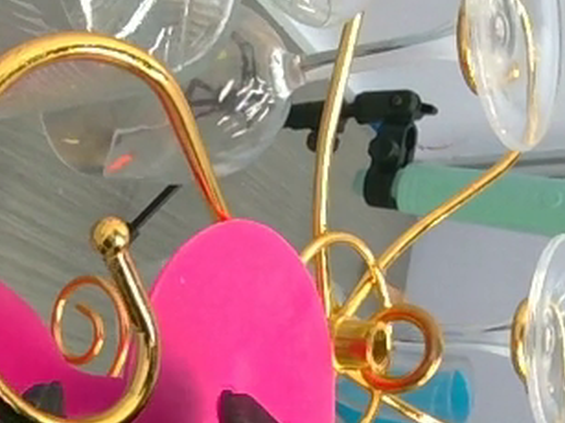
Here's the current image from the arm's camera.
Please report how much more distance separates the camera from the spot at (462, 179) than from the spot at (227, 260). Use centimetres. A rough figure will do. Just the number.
36

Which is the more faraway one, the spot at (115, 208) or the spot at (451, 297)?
spot at (451, 297)

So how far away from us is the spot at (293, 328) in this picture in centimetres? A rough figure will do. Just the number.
17

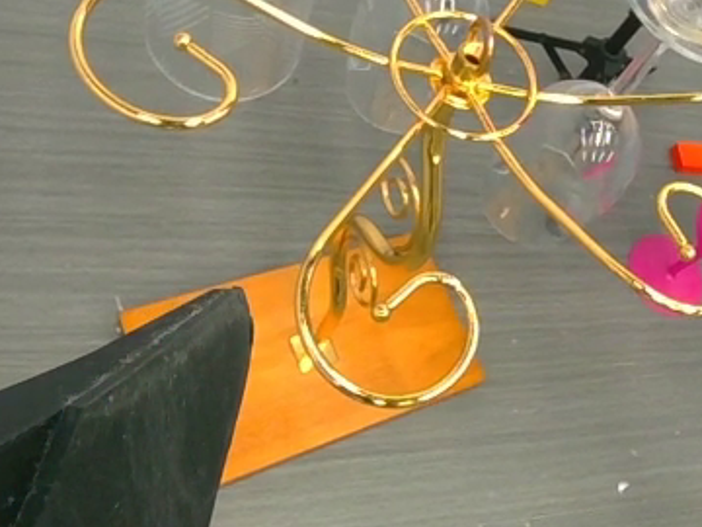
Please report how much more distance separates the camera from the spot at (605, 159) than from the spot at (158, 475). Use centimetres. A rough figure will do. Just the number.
28

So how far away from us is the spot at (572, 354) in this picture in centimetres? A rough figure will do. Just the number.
63

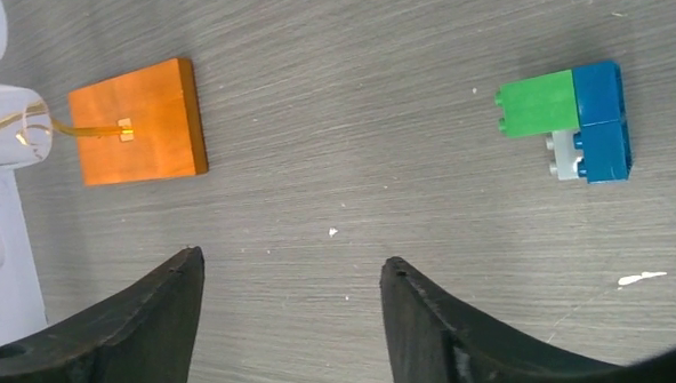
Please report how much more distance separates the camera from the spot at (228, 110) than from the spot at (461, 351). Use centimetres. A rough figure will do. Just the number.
41

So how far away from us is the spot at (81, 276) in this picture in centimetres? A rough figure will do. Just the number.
69

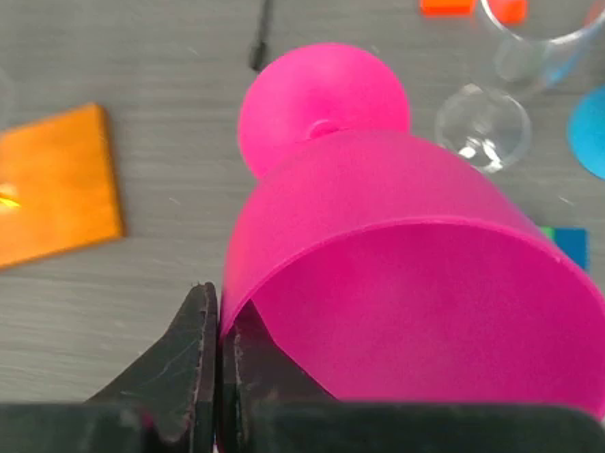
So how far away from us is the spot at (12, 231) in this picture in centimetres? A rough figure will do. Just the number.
49

